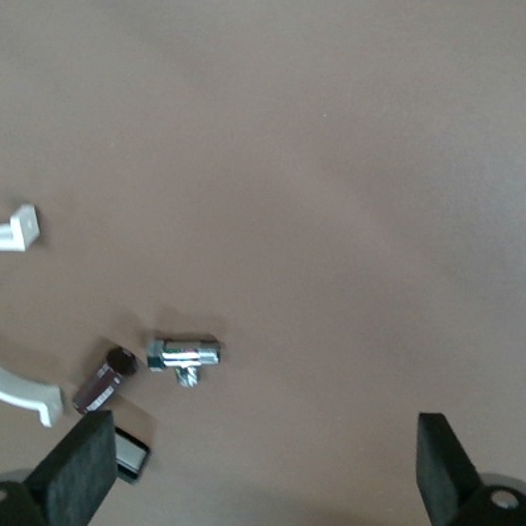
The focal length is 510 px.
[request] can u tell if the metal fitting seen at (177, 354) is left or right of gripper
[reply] The answer is left.
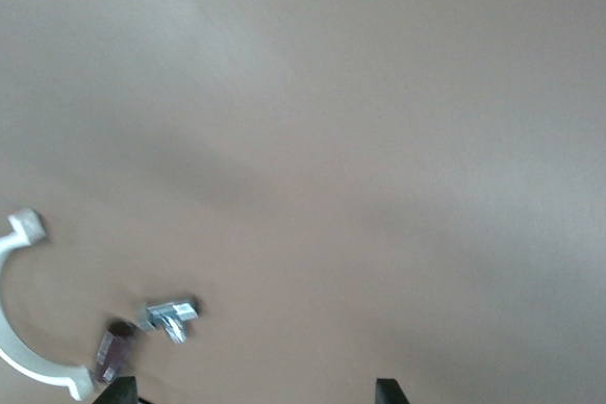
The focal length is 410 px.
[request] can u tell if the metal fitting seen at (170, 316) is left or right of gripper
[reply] The answer is left.
